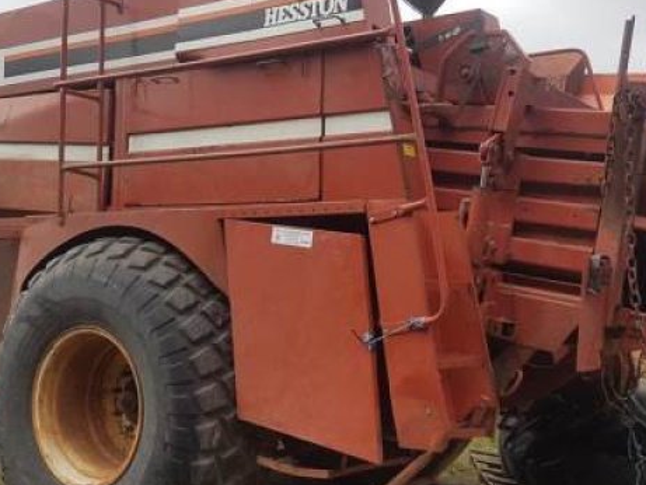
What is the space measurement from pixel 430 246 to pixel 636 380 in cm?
180

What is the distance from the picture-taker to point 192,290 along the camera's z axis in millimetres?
3458

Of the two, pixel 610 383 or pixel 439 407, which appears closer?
pixel 439 407

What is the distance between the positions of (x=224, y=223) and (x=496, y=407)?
120cm

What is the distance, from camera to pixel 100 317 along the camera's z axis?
361cm

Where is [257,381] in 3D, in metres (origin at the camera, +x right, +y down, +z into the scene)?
(-0.23, 0.49, 3.29)

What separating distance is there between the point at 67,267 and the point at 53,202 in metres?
0.77

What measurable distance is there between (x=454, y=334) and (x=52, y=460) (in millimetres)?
1768

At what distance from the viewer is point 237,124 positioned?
12.2ft

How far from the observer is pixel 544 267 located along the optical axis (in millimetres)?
3337

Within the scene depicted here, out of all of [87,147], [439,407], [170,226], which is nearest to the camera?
[439,407]

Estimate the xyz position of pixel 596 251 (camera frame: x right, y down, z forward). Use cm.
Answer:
(94, 3, 319)

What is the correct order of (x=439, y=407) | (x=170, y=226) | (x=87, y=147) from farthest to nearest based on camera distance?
(x=87, y=147) > (x=170, y=226) > (x=439, y=407)

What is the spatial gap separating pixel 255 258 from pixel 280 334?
0.99 ft

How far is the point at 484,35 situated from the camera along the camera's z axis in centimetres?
397

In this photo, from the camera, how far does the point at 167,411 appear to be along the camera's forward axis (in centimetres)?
332

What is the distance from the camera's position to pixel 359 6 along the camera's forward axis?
341 cm

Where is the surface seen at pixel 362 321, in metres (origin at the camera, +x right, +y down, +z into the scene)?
(0.13, 0.26, 3.08)

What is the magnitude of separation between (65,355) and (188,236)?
78cm

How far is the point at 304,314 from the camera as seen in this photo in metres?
3.22

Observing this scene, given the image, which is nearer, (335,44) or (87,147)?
(335,44)

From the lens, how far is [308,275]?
3.22 meters

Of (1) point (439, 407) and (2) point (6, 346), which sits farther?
(2) point (6, 346)
